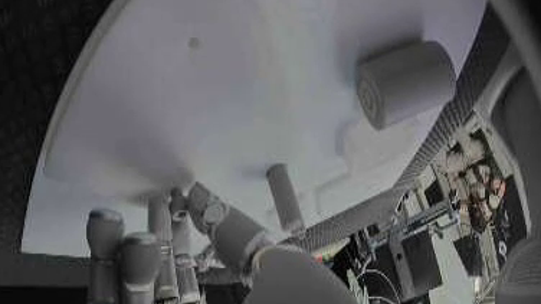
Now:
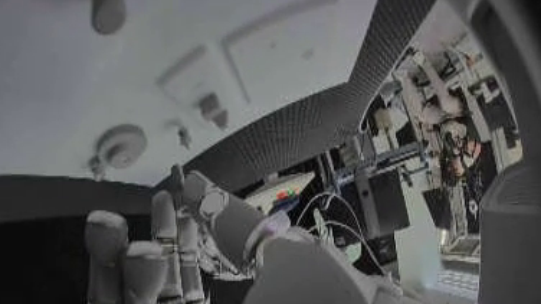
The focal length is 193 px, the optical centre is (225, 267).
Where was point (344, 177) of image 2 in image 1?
[379, 241]
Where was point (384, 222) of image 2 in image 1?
[418, 282]
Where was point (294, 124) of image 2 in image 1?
[345, 218]
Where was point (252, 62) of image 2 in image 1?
[331, 193]
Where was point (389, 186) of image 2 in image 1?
[421, 247]
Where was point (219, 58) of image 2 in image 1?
[312, 194]
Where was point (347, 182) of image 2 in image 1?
[381, 245]
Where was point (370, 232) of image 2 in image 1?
[405, 294]
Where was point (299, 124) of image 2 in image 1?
[350, 217]
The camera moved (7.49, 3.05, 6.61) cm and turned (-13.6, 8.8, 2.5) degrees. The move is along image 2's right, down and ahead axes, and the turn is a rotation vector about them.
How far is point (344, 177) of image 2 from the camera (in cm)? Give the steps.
Match in image 1: (379, 241)
Lens distortion: too large to triangulate
Depth by eye ≈ 101.0 cm
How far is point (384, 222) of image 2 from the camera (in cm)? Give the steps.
Match in image 1: (418, 282)
Lens distortion: too large to triangulate
Depth by eye ≈ 93.7 cm
